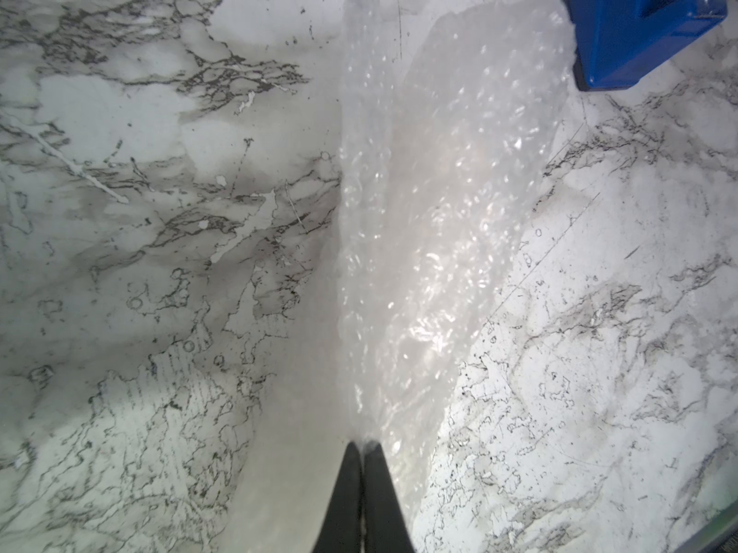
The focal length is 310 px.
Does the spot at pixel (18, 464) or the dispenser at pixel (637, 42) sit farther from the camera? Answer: Probably the dispenser at pixel (637, 42).
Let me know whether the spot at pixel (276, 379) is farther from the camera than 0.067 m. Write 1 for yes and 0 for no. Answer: 1
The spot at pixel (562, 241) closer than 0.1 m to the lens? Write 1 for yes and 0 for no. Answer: 0
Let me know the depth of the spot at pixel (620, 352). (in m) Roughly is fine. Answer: Somewhere near 0.26 m.
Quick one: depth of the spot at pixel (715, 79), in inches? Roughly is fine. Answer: The spot at pixel (715, 79) sits about 13 in away.
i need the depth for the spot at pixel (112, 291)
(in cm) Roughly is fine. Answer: 14 cm or so.
